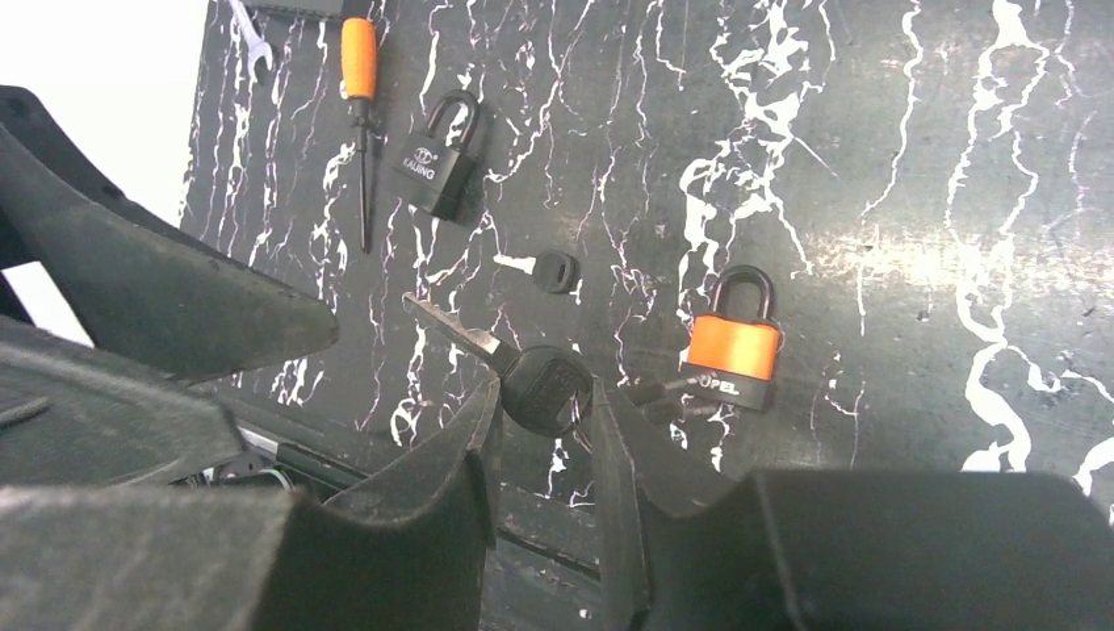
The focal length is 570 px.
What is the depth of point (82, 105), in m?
0.570
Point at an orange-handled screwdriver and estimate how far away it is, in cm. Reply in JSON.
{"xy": [357, 32], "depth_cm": 44.2}
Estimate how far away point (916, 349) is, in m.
0.263
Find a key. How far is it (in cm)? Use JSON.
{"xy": [543, 373], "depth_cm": 14.6}
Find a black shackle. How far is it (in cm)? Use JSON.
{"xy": [740, 275], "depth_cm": 30.1}
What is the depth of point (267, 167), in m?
0.530
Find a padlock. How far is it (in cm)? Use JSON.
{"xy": [732, 349], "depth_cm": 28.4}
